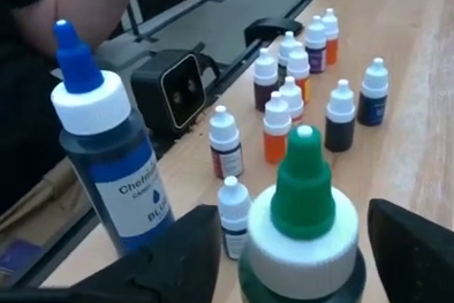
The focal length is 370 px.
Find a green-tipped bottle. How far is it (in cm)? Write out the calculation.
Location: (302, 266)
Opposite edges: (249, 240), (357, 240)
Span in the image = 357 - 249 = 108 px
Physical span ≈ 2.5 cm
Depth = focal length · physical span / span in the image = 370 · 2.5 / 108 = 8.6 cm
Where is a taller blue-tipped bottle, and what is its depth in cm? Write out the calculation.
Location: (105, 142)
Opposite edges: (66, 151), (139, 113)
Span in the image = √((139 - 66)² + (151 - 113)²) = 82 px
Physical span ≈ 3.2 cm
Depth = focal length · physical span / span in the image = 370 · 3.2 / 82 = 14.4 cm
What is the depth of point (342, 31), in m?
0.41
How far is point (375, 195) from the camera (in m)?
0.22
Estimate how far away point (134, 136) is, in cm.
15.4
